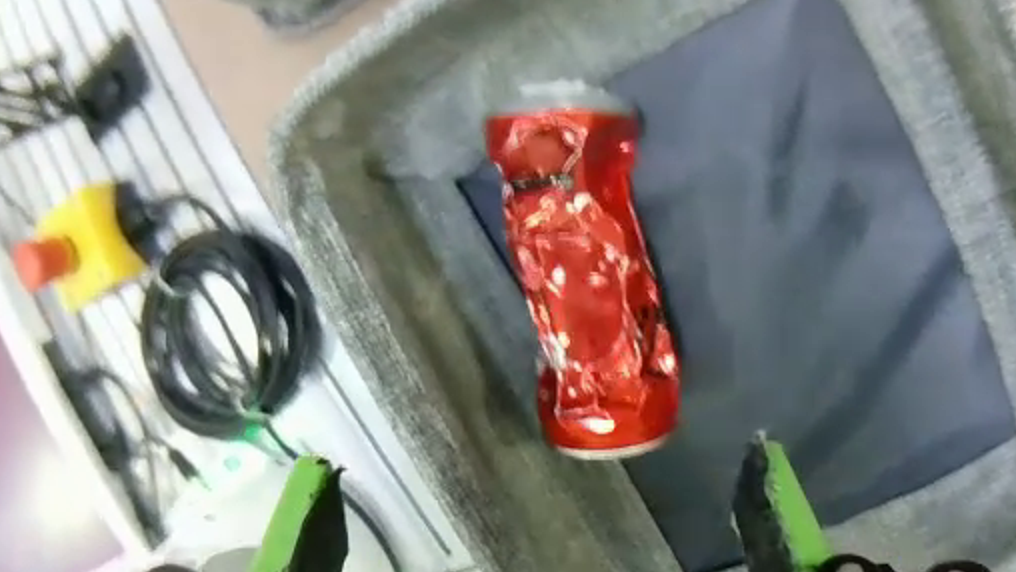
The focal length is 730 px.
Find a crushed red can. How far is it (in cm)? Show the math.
Position in the image: (585, 281)
Edges: (519, 282), (649, 259)
Size in pixels = √((649 − 519)² + (282 − 259)²) = 132 px
Real size ≈ 4.5 cm
Depth = focal length × real size ÷ size in pixels = 730 × 4.5 ÷ 132 = 24.9 cm
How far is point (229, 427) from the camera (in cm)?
49.6
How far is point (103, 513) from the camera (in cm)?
54.0
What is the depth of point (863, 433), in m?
0.264
